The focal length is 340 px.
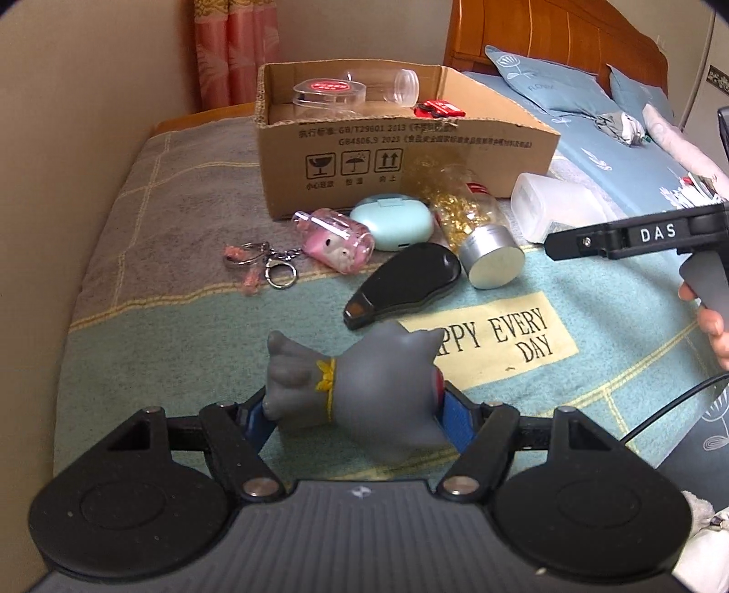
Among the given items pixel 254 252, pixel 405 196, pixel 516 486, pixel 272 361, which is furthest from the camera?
pixel 405 196

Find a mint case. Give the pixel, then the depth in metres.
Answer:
[392,221], 0.220 metres

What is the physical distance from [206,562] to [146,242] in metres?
0.25

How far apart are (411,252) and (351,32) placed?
1.35 metres

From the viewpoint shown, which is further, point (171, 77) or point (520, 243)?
point (171, 77)

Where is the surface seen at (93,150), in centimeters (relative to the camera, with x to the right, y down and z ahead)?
(-24.9, -14.6, 21.8)

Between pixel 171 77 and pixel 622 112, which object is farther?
pixel 622 112

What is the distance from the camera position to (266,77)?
0.31m

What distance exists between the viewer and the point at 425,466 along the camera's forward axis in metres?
0.14

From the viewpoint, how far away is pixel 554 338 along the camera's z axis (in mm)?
194

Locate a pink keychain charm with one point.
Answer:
[333, 240]

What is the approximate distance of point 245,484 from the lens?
6.0 centimetres

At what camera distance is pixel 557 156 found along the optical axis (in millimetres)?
382

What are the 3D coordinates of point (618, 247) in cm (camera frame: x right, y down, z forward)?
(12.4, -2.8, 12.6)

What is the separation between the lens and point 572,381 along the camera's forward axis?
17.5 cm

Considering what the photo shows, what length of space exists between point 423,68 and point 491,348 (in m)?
0.40

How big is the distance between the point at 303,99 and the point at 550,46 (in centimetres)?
151.6

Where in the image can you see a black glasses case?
(401, 285)

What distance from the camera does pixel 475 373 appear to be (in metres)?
0.18

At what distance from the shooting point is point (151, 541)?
1.53 inches

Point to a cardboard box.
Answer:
(410, 151)
